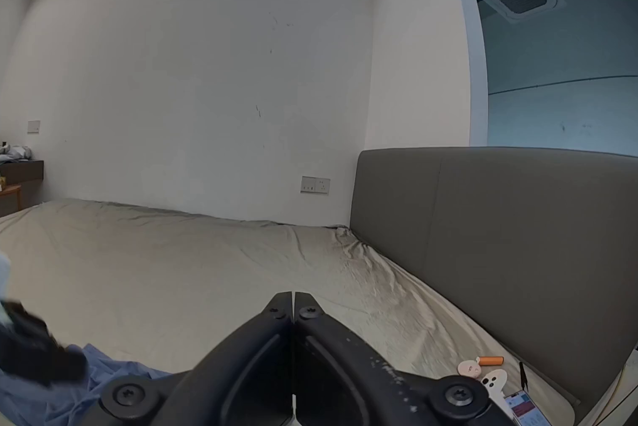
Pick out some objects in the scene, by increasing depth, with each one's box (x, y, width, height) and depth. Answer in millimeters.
- pink round object: [457, 360, 25, 18], 325 mm
- white wall socket: [300, 176, 30, 18], 1460 mm

